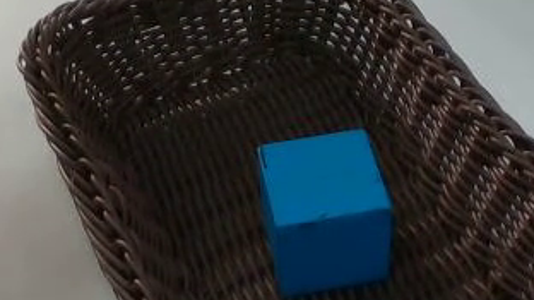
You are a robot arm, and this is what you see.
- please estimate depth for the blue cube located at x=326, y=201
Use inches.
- Around 17.5 inches.
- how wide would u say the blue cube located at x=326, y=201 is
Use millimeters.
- Around 53 millimeters.
